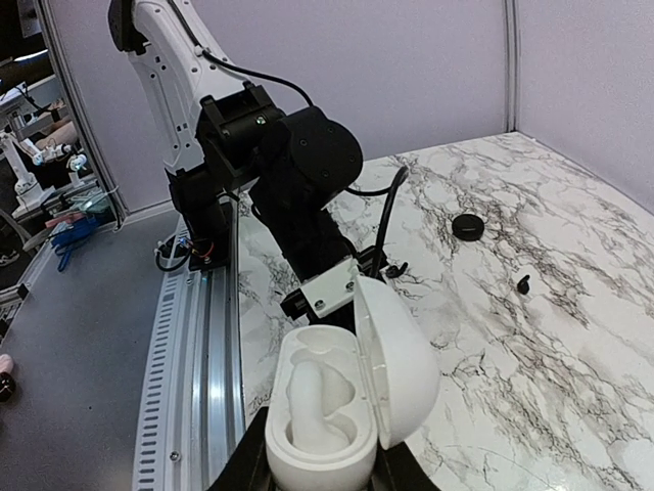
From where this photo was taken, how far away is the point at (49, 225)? 71.6 cm.
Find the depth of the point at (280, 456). 5.8 cm.
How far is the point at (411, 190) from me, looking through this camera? 61.1 cm.
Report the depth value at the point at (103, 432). 31.1 cm.
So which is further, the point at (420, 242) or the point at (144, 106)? The point at (144, 106).
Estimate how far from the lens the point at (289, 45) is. 64.6 cm.
